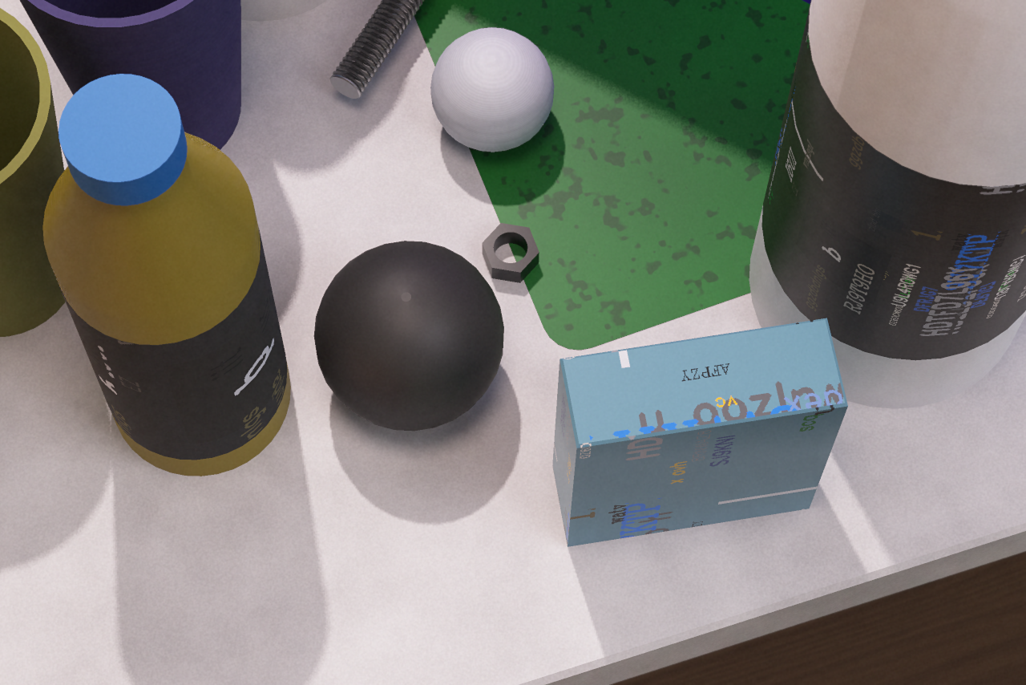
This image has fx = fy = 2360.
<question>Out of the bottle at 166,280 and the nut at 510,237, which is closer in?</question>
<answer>Closer: the bottle</answer>
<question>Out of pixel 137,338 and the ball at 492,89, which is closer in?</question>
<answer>Closer: pixel 137,338</answer>
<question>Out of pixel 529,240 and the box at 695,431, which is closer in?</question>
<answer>Closer: the box at 695,431</answer>
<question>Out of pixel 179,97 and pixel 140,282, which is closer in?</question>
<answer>Closer: pixel 140,282</answer>
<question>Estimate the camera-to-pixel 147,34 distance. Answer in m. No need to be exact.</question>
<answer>Its depth is about 0.67 meters.</answer>
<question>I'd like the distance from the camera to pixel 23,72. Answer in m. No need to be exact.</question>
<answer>It's roughly 0.68 meters from the lens.</answer>
